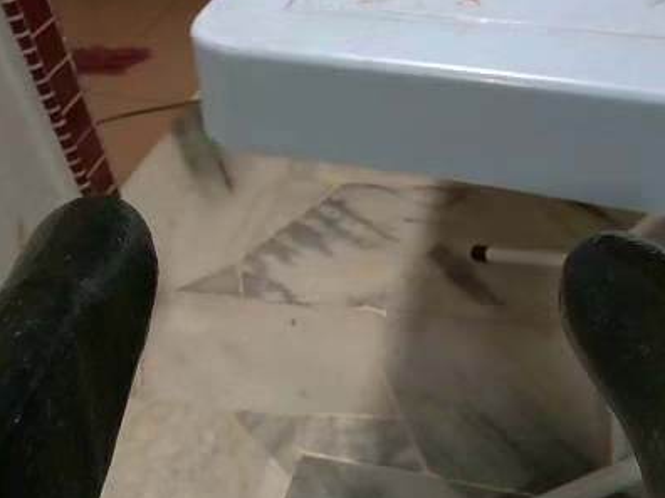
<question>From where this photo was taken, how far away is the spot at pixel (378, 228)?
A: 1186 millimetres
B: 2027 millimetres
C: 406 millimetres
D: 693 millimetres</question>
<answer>A</answer>
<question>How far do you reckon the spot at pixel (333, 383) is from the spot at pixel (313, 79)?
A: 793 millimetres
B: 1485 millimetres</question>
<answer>A</answer>
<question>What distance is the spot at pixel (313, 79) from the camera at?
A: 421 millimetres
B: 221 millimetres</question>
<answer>B</answer>
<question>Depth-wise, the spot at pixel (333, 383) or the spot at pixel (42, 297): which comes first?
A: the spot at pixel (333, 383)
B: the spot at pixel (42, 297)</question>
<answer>B</answer>
